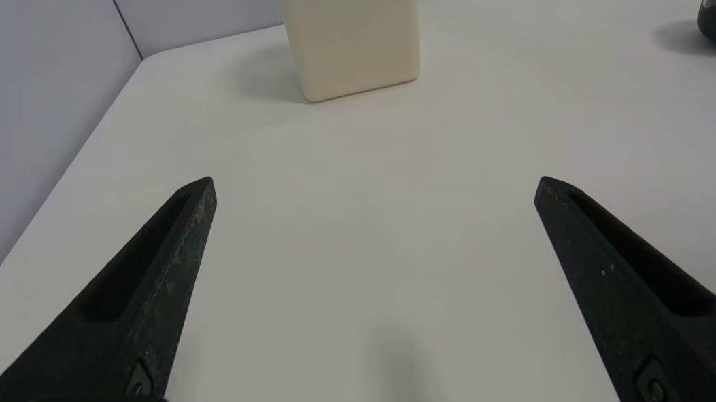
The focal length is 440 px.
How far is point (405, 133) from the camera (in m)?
0.346
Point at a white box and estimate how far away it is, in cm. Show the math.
Pixel: (349, 8)
Edge pixels: (286, 32), (417, 22)
Apparent span = sqrt((417 - 286)^2 + (32 - 22)^2) = 131 px
True span ≈ 11.0 cm
Depth = focal length * true span / apparent span = 440 * 11.0 / 131 = 36.9 cm
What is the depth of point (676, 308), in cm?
8.1
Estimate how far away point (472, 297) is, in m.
0.225
